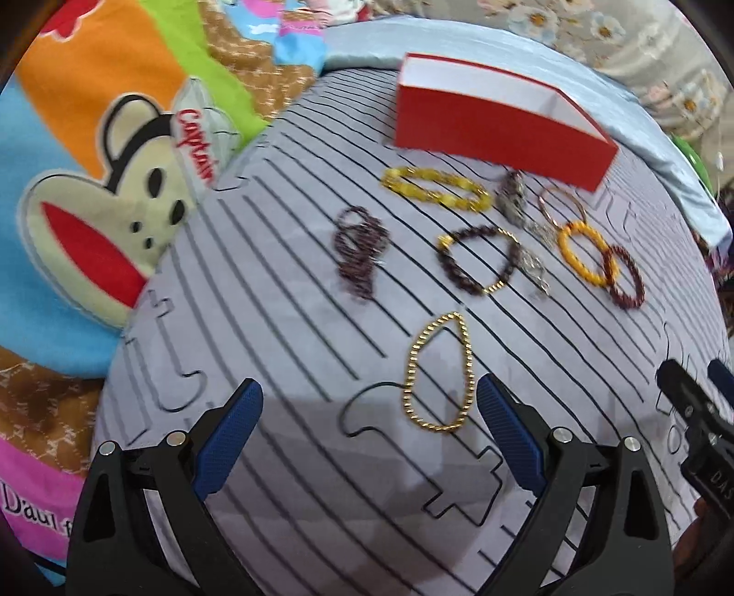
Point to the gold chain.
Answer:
(437, 372)

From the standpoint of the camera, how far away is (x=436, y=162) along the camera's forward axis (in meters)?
0.226

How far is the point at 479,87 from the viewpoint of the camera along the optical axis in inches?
11.39

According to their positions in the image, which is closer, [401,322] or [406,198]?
[401,322]

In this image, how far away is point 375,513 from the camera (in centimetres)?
10.5

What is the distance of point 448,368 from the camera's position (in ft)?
0.468

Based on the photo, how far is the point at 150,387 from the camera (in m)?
0.130

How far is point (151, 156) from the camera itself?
0.152m

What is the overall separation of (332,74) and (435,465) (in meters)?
0.539

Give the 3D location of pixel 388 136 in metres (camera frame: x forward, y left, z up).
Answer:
(0.249, -0.021, 0.161)

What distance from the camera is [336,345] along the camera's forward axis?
15.0 centimetres

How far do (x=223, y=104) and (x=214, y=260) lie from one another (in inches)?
7.00

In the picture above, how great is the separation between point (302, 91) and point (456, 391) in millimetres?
457

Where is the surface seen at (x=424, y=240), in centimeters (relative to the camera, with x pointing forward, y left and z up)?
(18.4, -3.8, 3.8)

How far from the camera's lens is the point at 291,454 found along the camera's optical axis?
0.120 m

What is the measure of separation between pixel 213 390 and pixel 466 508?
148 millimetres

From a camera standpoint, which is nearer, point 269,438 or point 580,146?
point 269,438

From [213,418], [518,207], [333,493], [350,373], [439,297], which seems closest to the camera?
[213,418]
